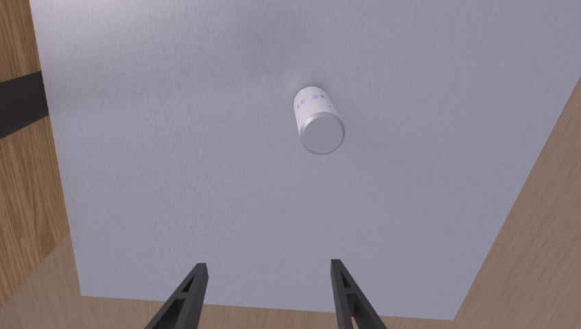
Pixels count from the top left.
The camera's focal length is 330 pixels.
Is the can seen at x=318, y=121 within 2 centimeters of the gripper's line of approach? Answer in JSON.
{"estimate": false}
vertical distance from gripper axis to the spot at x=131, y=35 (gripper frame) (cm)? Answer in JSON. Count up as positive.
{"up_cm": 5.7}
Left or right: where is the spot at x=131, y=35 relative to the jaws? Answer in JSON.
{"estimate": "left"}
Where's the spot at x=383, y=53 relative to you, gripper frame, all three ways (cm)? Answer in JSON. Use signs: + is left and up and forward.
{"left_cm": -14.7, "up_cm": 3.1, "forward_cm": 38.3}
how far ahead of the gripper tips is the can seen at x=318, y=121 along its axis
Use cm. Answer in JSON.
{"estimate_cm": 24.5}
What distance is the spot at x=177, y=144 from the robot's fingertips (cm)? Answer in JSON.
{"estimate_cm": 41.9}
